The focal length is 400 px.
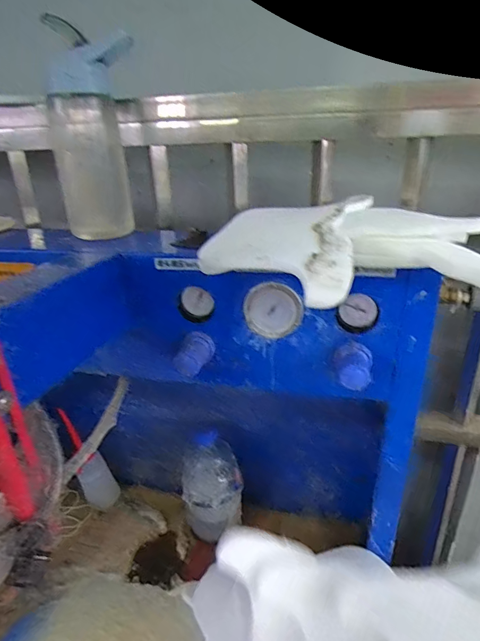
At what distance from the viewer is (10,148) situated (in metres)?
0.52

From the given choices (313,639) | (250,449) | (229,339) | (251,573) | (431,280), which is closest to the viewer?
(313,639)

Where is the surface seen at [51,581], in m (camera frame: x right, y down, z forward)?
(-0.261, 0.361, 0.549)

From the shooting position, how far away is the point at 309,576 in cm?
31.1

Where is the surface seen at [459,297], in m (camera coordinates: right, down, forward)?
(0.226, -0.024, 0.408)

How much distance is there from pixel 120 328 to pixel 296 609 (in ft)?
0.99

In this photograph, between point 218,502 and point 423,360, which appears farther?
point 218,502

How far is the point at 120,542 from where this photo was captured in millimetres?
595

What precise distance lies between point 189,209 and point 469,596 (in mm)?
560

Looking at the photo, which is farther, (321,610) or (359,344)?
(359,344)

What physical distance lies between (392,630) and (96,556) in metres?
0.46

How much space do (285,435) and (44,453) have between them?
360mm

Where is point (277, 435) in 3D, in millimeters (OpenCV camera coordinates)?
(57, 171, 591)

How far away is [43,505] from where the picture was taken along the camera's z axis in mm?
306

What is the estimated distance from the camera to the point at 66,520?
0.63 metres

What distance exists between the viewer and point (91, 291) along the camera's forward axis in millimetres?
375

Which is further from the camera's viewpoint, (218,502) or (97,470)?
(97,470)

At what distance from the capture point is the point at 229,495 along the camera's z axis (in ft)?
1.86

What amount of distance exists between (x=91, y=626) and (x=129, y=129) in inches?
23.62

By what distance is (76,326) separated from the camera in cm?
36.6

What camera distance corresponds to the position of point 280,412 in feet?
1.90

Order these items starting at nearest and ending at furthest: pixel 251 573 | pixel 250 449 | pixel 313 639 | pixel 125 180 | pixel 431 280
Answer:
pixel 313 639 → pixel 251 573 → pixel 431 280 → pixel 125 180 → pixel 250 449

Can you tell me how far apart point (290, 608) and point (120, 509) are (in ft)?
1.40
